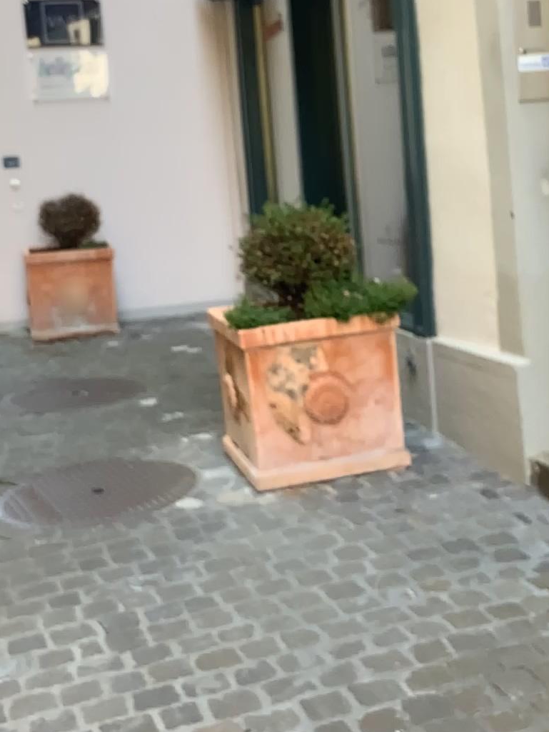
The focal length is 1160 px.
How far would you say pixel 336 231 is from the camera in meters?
3.97

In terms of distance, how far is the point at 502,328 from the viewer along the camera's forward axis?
145 inches

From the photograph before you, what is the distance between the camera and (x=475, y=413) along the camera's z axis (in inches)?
160

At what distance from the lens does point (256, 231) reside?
4.04m

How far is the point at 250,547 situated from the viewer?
11.3 ft

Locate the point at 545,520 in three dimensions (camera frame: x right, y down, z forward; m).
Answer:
(0.80, 0.46, 3.44)

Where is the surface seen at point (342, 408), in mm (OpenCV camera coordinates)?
(230, 143, 3941)

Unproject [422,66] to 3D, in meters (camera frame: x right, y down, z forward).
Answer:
(0.54, -1.09, 4.15)

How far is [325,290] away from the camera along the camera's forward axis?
393cm

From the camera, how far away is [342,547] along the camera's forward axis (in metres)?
3.37

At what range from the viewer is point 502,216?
3.61 metres

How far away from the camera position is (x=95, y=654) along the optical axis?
284 centimetres
